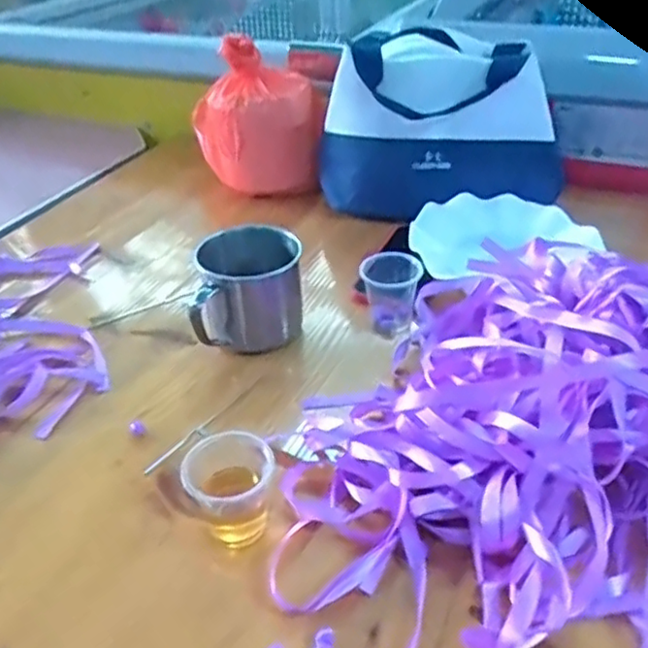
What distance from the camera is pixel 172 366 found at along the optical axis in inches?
20.47

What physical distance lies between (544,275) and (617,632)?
0.954 ft

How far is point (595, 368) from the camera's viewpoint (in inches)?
15.14

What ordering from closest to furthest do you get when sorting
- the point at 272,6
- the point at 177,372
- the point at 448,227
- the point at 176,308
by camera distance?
the point at 177,372
the point at 176,308
the point at 448,227
the point at 272,6

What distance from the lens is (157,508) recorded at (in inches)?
15.95

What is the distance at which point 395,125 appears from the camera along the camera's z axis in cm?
66.3

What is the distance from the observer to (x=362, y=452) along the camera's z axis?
1.334 ft

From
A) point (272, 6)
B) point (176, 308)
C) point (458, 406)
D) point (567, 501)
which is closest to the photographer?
point (567, 501)

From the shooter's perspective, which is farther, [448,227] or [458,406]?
[448,227]

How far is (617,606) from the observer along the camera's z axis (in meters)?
0.34

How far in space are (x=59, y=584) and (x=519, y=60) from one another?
62.7 cm

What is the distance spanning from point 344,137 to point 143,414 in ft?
1.20

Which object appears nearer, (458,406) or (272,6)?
(458,406)

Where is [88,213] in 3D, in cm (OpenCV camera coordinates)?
(-29.2, -13.7, 80.2)

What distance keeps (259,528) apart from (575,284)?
0.29 m

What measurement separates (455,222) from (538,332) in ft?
0.70

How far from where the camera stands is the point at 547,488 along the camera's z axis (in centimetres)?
36.9

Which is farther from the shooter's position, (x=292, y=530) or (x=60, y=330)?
(x=60, y=330)

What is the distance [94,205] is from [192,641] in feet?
2.01

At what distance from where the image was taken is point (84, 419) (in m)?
0.47

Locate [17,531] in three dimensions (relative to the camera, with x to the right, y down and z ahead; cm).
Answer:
(-18.8, 12.7, 39.7)

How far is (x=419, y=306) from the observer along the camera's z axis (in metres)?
0.54

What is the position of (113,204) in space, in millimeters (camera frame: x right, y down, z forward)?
(-264, -151, 812)
